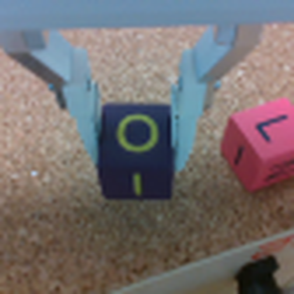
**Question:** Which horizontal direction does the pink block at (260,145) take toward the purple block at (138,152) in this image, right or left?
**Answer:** left

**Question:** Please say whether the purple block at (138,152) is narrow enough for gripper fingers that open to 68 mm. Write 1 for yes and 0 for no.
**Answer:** 1

